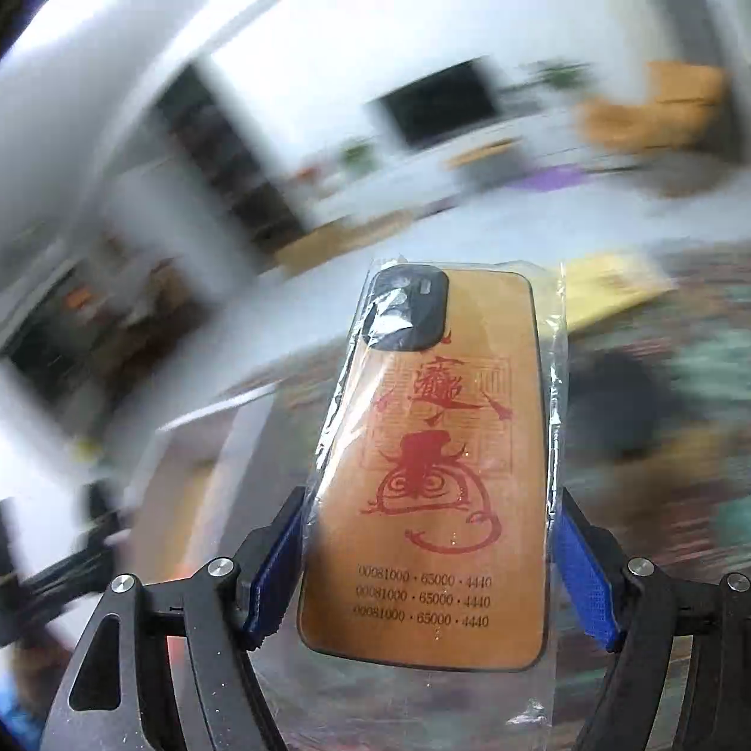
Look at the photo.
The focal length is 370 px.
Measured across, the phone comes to 6.7 centimetres.
